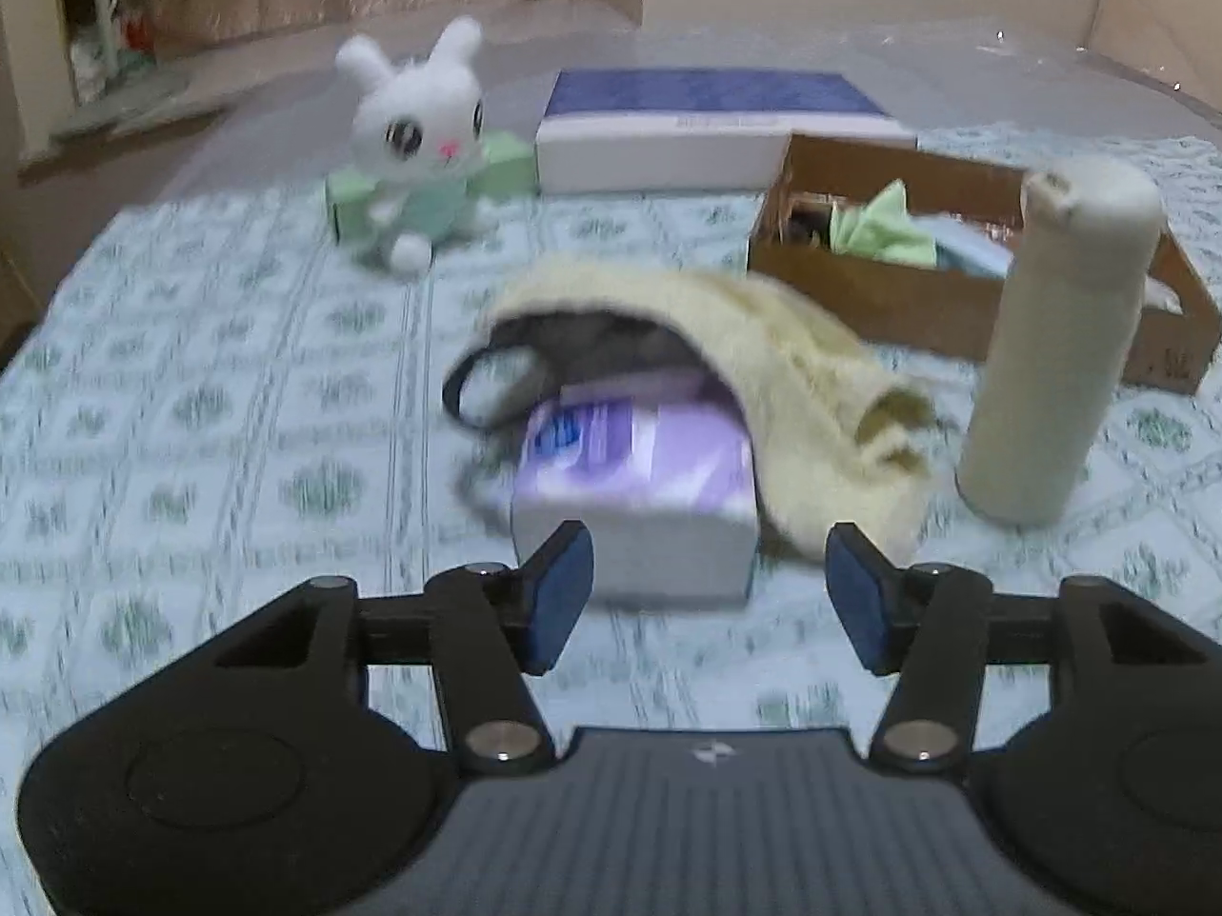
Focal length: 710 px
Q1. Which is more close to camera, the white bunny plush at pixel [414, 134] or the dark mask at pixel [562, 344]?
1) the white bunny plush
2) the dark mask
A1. 2

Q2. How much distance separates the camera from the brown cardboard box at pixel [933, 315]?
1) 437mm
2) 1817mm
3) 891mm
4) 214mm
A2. 1

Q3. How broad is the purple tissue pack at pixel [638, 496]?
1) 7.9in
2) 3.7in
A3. 2

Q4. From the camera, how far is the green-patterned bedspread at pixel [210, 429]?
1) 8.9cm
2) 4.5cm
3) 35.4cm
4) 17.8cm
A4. 3

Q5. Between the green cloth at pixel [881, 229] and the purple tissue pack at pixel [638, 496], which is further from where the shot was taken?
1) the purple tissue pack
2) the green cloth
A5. 2

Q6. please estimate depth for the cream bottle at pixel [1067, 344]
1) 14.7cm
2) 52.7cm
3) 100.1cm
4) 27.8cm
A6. 4

